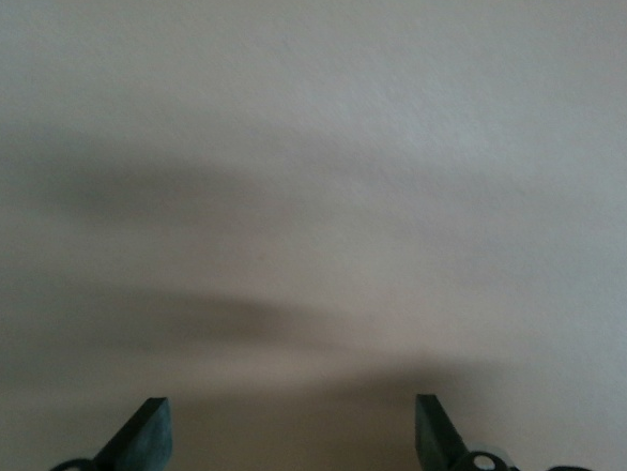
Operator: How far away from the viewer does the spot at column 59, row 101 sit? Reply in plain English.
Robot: Somewhere near 20.6 centimetres.
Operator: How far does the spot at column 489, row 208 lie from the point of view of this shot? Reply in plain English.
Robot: About 24.4 centimetres from the camera.
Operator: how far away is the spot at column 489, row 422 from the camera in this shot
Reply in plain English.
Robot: It's about 27.8 centimetres away.
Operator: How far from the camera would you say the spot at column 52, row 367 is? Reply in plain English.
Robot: Close to 23.4 centimetres.
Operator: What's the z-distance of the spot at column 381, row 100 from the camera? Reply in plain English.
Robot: 22.4 centimetres or so.
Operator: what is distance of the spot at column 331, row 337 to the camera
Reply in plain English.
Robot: 25.0 centimetres.
